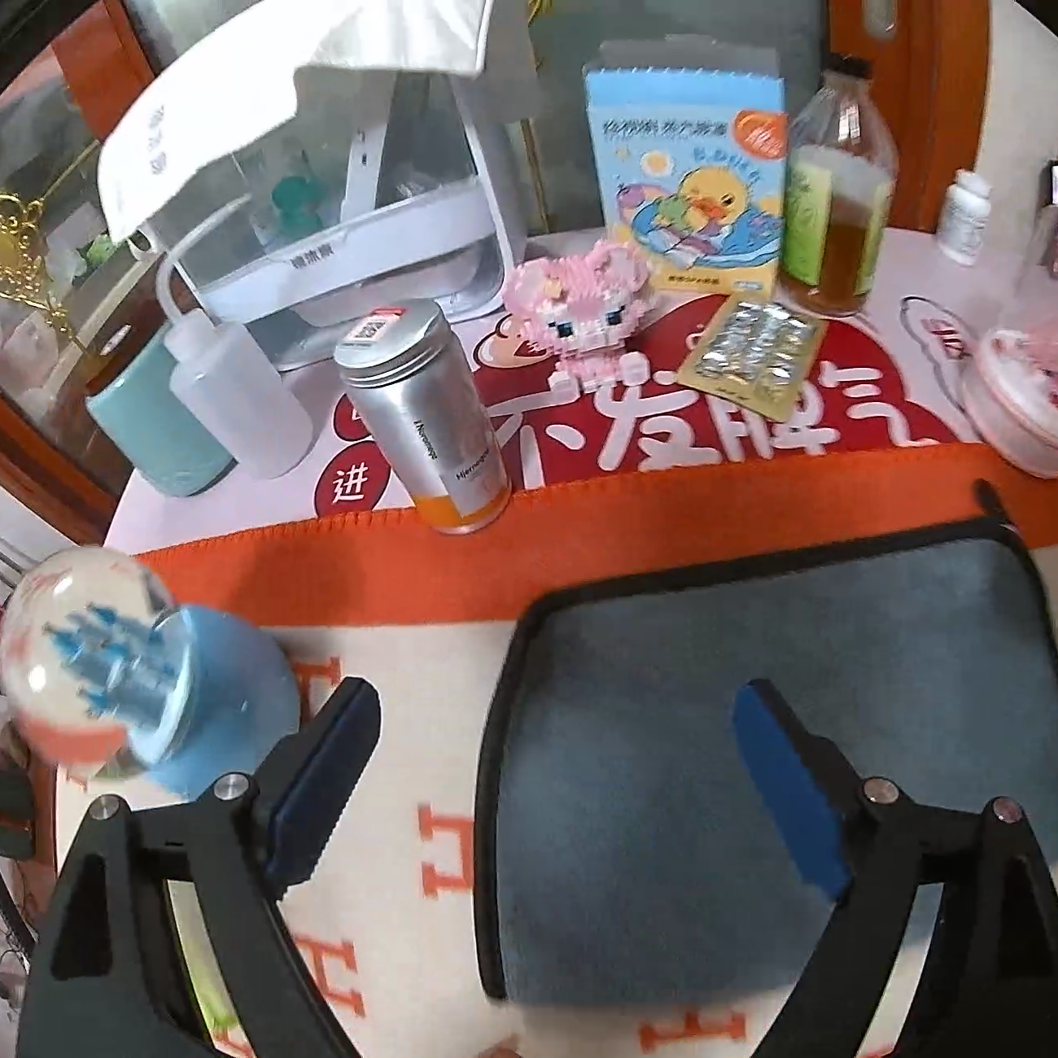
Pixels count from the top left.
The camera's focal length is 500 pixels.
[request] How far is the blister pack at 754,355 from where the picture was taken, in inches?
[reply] 11.1
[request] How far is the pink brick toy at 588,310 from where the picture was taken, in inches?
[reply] 9.8
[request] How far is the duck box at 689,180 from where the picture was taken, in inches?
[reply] 9.8
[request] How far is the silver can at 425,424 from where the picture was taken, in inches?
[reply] 7.9
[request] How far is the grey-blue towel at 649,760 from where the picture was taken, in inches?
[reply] 7.3
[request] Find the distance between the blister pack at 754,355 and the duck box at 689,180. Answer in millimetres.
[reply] 126
